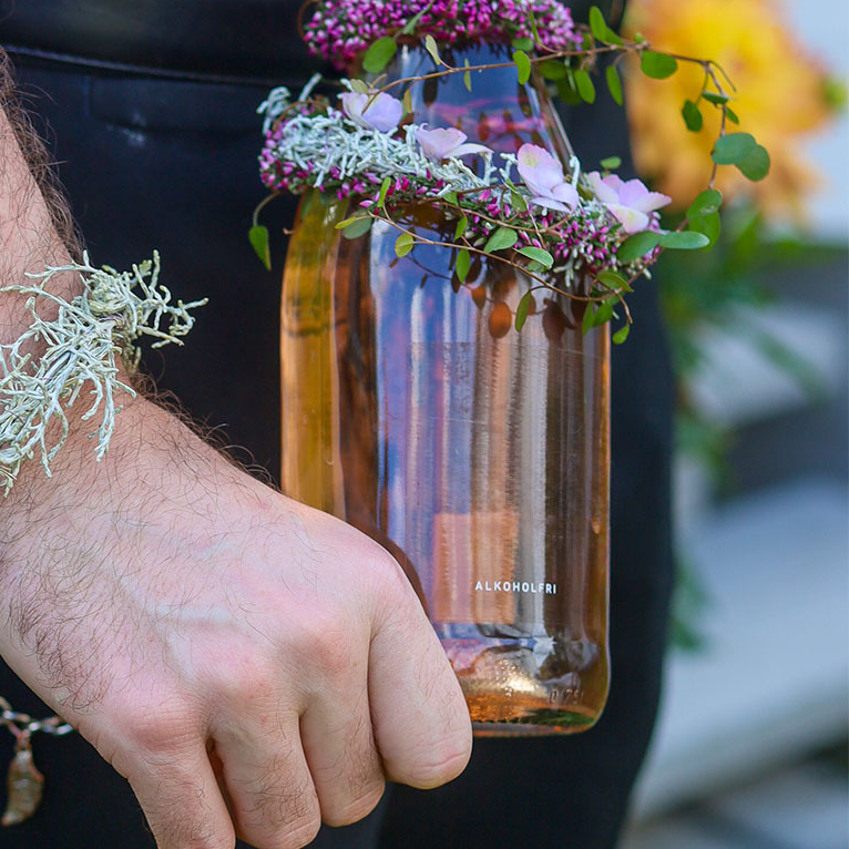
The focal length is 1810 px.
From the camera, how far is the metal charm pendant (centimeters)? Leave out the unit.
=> 51.8
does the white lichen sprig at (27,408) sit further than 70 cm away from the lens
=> No.
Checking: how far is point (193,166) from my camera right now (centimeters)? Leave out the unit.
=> 52.9
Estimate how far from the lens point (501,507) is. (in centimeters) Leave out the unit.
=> 46.3
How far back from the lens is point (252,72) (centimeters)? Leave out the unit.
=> 52.8
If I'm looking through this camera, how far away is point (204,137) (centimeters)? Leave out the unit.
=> 52.8
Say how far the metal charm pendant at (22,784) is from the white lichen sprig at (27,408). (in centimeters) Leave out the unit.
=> 14.7
